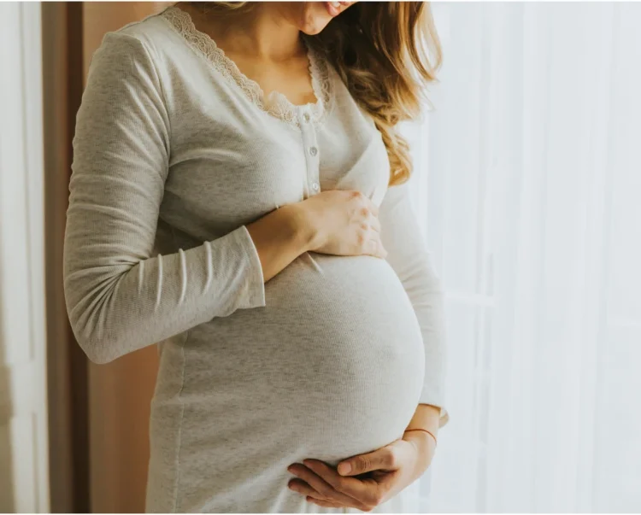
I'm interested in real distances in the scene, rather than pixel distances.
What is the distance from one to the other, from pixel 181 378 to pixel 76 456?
717mm

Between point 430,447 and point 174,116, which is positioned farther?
point 430,447

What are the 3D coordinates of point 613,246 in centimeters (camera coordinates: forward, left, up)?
(115, -53, 2)

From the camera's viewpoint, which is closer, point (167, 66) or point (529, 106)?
point (167, 66)

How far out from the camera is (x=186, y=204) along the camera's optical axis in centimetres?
91

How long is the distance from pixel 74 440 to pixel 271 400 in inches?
31.9

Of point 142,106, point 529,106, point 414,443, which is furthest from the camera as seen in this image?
point 529,106

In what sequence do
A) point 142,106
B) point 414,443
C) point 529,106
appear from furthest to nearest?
1. point 529,106
2. point 414,443
3. point 142,106

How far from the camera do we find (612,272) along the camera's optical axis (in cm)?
116

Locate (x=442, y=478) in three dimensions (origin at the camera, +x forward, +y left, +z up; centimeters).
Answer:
(138, -27, -48)

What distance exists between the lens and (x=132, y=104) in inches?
32.2

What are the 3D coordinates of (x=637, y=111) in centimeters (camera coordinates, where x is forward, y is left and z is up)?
(113, -56, 26)

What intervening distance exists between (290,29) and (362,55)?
0.66 feet

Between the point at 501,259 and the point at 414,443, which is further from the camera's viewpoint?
the point at 501,259

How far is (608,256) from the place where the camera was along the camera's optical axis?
1153 millimetres

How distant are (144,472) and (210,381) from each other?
82 centimetres

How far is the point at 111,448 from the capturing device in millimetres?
1514

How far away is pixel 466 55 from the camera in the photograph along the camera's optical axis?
1.30 meters

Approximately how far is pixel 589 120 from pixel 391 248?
0.44 meters

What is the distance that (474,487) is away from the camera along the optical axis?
1339 millimetres

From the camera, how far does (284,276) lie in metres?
0.91

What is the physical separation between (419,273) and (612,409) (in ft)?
1.44

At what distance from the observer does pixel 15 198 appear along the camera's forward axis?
1271 millimetres
